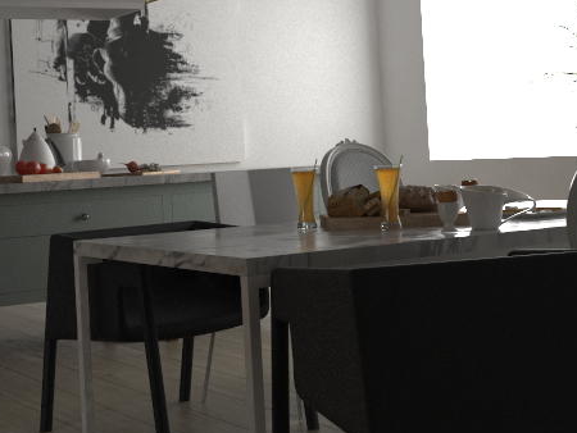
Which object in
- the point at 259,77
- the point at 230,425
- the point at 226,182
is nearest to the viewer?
the point at 230,425

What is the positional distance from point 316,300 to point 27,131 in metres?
4.63

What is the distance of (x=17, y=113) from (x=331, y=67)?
2.30m

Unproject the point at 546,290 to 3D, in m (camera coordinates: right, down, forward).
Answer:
(0.45, 0.13, 2.08)

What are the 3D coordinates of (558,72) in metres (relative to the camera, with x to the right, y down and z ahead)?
(1.64, -0.89, 7.20)

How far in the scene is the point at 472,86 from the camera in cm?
781

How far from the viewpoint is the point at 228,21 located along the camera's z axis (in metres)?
7.19

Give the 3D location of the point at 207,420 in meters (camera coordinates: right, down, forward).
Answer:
(-0.25, 0.61, 3.46)

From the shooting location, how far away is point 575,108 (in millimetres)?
7121

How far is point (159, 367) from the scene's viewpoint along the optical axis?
9.72 ft

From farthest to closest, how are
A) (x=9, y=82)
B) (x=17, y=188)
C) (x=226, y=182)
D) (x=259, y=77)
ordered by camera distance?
(x=259, y=77)
(x=9, y=82)
(x=17, y=188)
(x=226, y=182)

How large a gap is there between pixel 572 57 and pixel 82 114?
117 inches

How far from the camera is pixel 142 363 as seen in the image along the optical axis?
444 cm

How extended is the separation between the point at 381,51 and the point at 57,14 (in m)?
3.15

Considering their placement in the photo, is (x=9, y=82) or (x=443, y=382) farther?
(x=9, y=82)

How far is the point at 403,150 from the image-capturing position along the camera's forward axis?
7.81 metres

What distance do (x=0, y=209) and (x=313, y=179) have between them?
1.84 m

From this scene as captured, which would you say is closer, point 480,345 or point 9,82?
point 480,345

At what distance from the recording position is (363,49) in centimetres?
786

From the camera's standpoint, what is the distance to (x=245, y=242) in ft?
8.99

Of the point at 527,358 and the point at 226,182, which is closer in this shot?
the point at 527,358

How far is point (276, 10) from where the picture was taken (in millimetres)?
7444

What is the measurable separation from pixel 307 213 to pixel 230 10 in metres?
4.33
